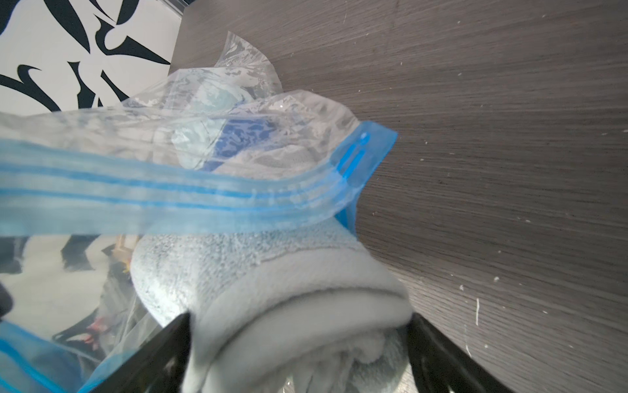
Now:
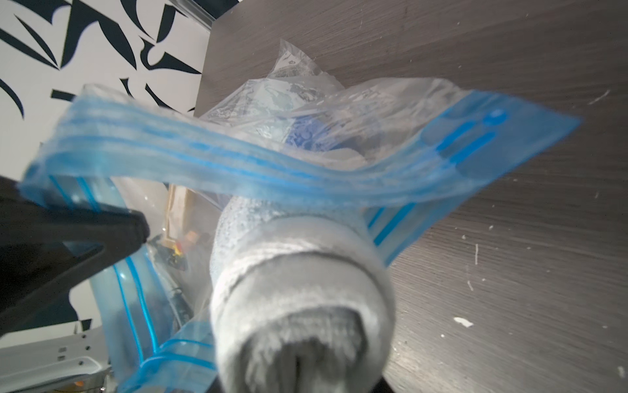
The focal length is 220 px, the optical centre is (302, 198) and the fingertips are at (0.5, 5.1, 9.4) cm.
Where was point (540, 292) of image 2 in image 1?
[560, 374]
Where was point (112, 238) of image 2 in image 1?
out of view
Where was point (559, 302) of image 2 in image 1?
[587, 390]
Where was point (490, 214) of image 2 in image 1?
[495, 262]
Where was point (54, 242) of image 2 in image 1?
out of view
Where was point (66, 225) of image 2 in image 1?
out of view
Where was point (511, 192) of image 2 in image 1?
[522, 236]
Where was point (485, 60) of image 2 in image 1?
[490, 68]
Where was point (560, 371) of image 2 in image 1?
out of view
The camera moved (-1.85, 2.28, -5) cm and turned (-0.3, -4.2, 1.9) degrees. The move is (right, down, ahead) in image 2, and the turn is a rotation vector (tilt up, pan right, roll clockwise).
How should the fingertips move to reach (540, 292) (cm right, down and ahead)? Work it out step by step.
Match in image 1: (560, 374)
Lens distortion: small
With the camera's turn undone = (560, 374) rotated by (0.3, 4.2, -1.9) degrees = (607, 379)
Disparity in y = 379 - 292 = 87 px
Pixels from centre = 379 - 198 = 181 px
Depth = (focal length * move down - pixels from centre * move ahead) / disparity = (220 * 2.28 - 181 * (-5)) / 87 = (501.6 - (-905)) / 87 = 1406.6 / 87 = 16.2 cm
Right of the camera ~ 17.6 cm
Down from the camera ~ 6.5 cm
Offset = (right, down, depth) - fingertips = (17.6, 6.5, 16.2) - (0.5, 5.1, 9.4) = (17.1, 1.4, 6.8) cm
Would the fingertips close on that exact spot? no
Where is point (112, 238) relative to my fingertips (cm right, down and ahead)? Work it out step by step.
Match in image 1: out of view, so can't triangulate
Estimated depth ~ 9.8 cm
Right of the camera = (x - centre x) * depth / focal length = (112 - 302) * 9.8 / 220 = -8.5 cm
Down from the camera = (y - centre y) * depth / focal length = (238 - 198) * 9.8 / 220 = 1.8 cm
Offset = (right, down, depth) - fingertips = (-8.5, 1.8, 9.8) - (0.5, 5.1, 9.4) = (-9.0, -3.3, 0.4) cm
Would the fingertips close on that exact spot? no
